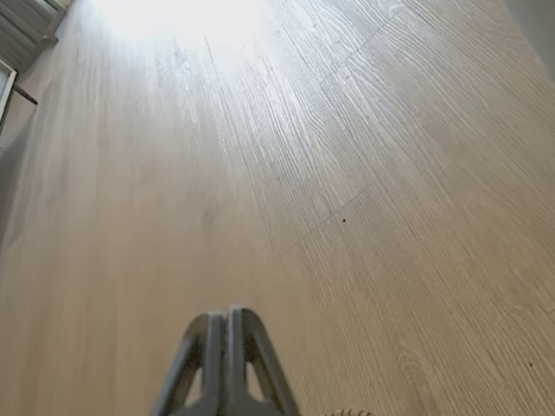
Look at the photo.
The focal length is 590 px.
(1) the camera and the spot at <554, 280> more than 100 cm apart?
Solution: Nope.
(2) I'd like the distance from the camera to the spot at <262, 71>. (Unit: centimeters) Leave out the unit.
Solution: 121.0
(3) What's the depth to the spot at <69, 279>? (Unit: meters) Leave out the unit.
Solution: 1.347
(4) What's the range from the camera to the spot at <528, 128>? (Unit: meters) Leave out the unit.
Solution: 0.673
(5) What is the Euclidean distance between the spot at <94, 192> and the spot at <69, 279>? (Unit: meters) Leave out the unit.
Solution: 0.277
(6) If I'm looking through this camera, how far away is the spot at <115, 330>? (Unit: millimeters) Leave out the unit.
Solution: 1062
